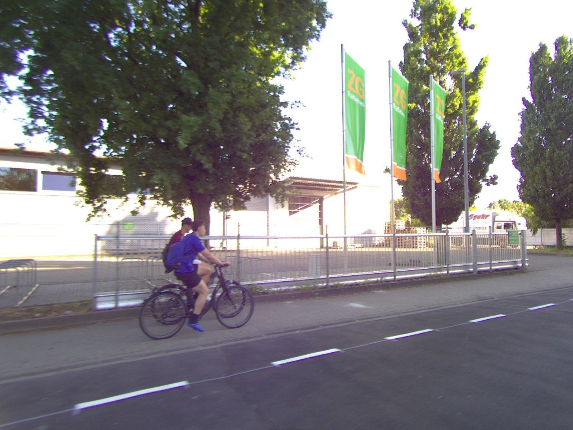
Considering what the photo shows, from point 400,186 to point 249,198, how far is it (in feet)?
38.8

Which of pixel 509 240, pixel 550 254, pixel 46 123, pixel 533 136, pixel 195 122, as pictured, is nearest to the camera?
pixel 195 122

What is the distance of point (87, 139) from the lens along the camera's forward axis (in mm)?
9416

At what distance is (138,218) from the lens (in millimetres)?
26428

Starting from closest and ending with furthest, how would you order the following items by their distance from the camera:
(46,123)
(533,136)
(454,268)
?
(46,123), (454,268), (533,136)

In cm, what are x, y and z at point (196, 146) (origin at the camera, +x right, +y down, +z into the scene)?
(-175, -128, 689)

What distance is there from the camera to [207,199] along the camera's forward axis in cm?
843

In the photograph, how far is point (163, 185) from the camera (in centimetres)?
668

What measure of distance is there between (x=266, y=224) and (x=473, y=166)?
19058 millimetres

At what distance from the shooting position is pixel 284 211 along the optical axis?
107 feet

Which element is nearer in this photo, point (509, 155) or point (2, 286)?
point (2, 286)

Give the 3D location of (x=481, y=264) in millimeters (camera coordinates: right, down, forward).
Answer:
(7257, 1769, 12973)

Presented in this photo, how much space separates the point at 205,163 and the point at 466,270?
10.2m

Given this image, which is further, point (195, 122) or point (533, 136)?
point (533, 136)

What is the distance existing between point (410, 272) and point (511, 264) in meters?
6.04

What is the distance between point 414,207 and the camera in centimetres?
1769

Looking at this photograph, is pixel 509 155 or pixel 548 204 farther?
pixel 509 155

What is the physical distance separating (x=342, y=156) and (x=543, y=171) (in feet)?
66.4

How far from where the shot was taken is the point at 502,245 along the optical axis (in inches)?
552

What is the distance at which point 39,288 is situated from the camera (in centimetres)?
1041

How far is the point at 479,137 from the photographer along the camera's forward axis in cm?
1609

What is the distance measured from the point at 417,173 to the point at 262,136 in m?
10.9

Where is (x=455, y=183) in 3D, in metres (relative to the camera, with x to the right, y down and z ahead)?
(7.85, -1.39, 16.22)
